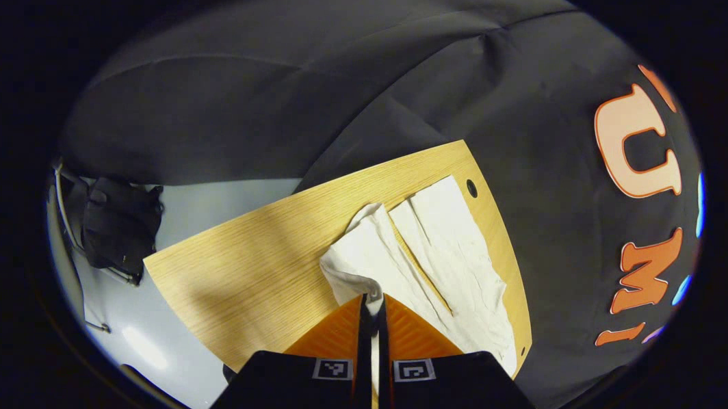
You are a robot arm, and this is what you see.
1. Would you say the spot at (236, 212) or the spot at (380, 255) is farther from the camera?
[A] the spot at (236, 212)
[B] the spot at (380, 255)
A
2. The spot at (258, 104) — depth?
[A] 0.820 m
[B] 1.605 m
[C] 0.418 m
C
3. The spot at (279, 232) — depth?
[A] 0.204 m
[B] 0.103 m
A
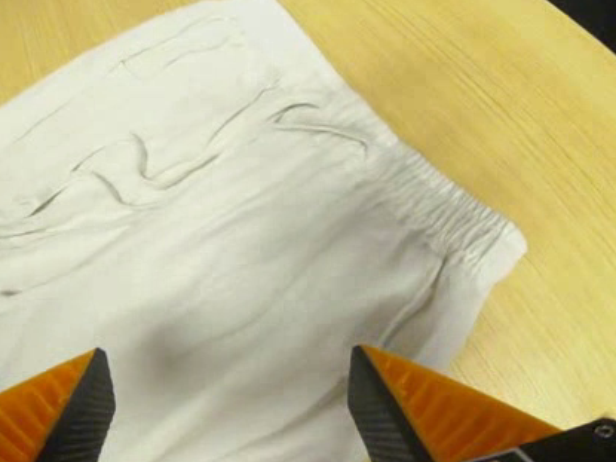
4. Would you say the spot at (524, 150) or the spot at (417, 450) is farther from the camera?
[A] the spot at (524, 150)
[B] the spot at (417, 450)
A
5. The spot at (367, 113) — depth?
[A] 0.142 m
[B] 0.279 m
B
6. The spot at (328, 34) — depth?
[A] 0.440 m
[B] 0.313 m
[C] 0.620 m
[D] 0.222 m
B
